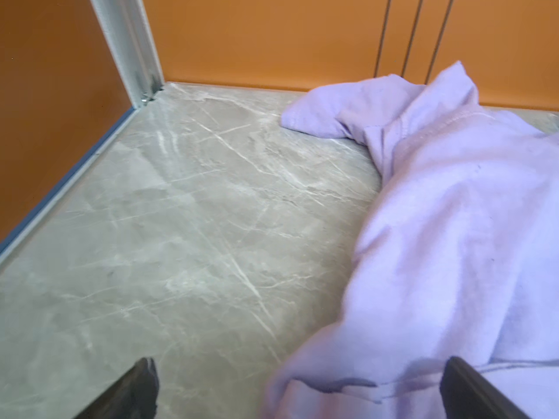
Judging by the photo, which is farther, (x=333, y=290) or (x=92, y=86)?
(x=92, y=86)

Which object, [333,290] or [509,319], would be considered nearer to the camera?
[509,319]

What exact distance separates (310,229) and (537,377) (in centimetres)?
15.9

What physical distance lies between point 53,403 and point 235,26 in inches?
16.02

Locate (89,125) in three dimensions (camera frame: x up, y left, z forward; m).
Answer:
(0.098, 0.233, 0.387)

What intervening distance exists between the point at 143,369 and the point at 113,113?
1.383 ft

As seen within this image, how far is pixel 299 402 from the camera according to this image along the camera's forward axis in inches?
5.42

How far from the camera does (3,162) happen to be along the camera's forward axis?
0.292 meters

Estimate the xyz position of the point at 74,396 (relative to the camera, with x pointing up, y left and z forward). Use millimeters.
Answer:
(-96, 111, 172)

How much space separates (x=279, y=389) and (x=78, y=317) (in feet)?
0.462

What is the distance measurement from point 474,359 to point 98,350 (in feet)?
0.687

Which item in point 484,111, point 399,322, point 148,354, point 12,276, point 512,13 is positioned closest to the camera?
point 399,322

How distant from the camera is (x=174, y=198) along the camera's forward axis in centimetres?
27.1

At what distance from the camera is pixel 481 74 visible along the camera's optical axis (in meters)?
0.381

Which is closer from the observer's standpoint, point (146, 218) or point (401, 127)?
point (146, 218)

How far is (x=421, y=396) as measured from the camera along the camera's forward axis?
5.17 inches

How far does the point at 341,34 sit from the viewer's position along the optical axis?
38.2 centimetres

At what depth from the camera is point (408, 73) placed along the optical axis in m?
0.399

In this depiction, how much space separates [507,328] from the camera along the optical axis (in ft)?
0.497

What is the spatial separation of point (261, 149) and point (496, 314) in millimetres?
244

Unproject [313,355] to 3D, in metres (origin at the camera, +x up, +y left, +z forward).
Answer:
(-0.068, -0.018, 0.146)

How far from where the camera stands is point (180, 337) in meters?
0.189

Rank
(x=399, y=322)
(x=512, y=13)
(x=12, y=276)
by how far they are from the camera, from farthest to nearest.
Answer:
(x=512, y=13)
(x=12, y=276)
(x=399, y=322)
